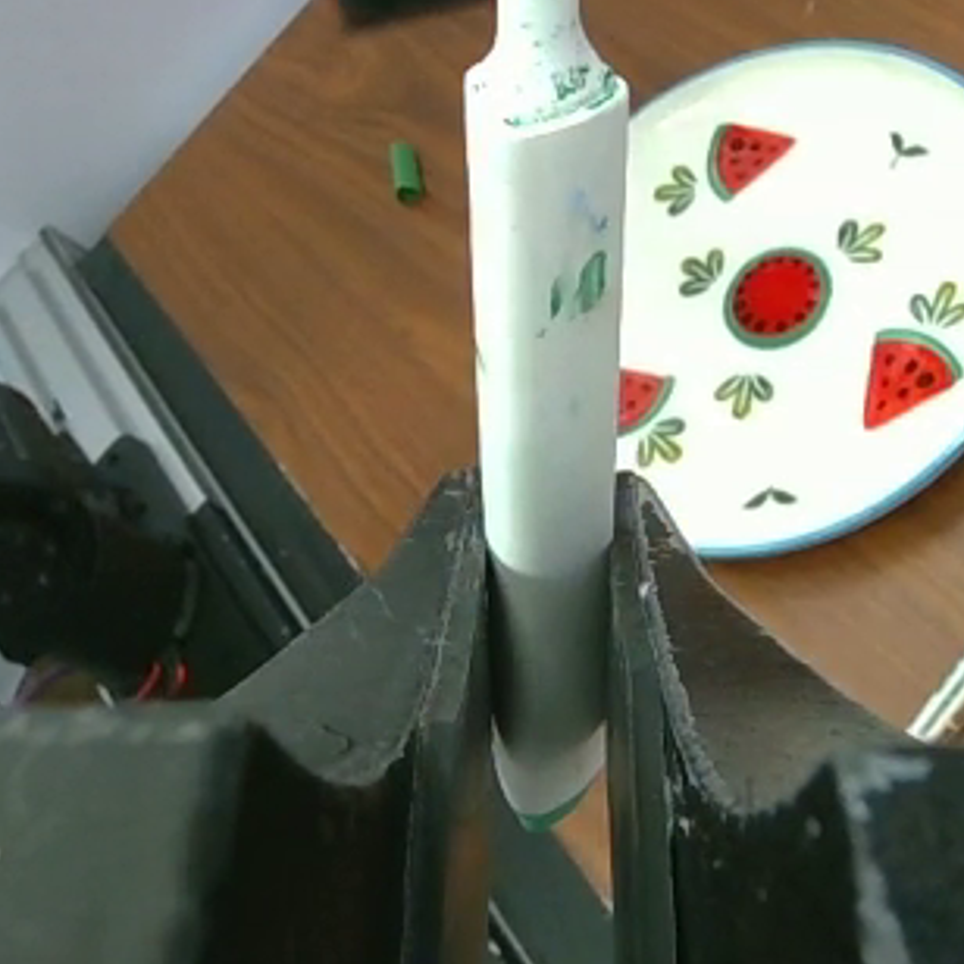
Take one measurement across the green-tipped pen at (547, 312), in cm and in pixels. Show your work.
Real size ≈ 1.2 cm
Opposite edges: (474, 312), (621, 312)
Size in the image = 621 - 474 = 147 px
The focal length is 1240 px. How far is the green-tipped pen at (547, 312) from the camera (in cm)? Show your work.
Distance from the camera = focal length · real size / size in the image = 1240 · 1.2 / 147 = 10.1 cm
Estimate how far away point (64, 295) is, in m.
0.690
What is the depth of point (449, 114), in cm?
59.9
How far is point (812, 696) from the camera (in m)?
0.084
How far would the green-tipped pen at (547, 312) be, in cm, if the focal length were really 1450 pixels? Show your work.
Distance from the camera = focal length · real size / size in the image = 1450 · 1.2 / 147 = 11.8 cm
